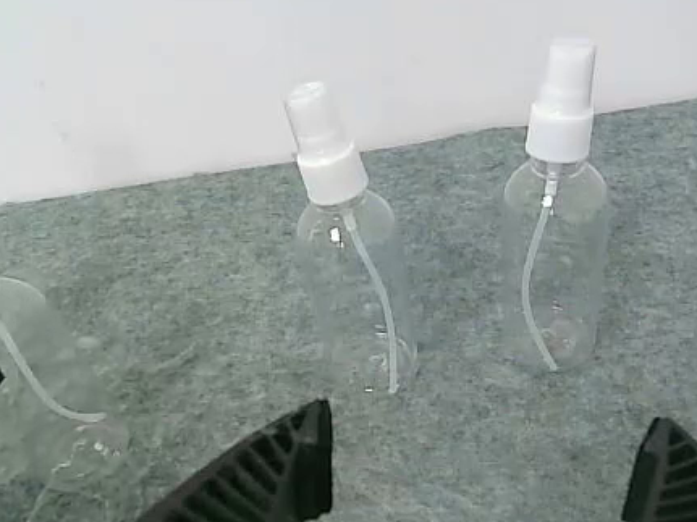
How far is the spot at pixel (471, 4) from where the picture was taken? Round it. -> roughly 15 inches
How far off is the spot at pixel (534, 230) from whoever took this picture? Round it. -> roughly 9 inches
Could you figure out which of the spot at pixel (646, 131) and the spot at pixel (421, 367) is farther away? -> the spot at pixel (646, 131)
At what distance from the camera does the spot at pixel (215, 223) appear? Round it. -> roughly 16 inches
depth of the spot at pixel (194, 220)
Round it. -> roughly 16 inches
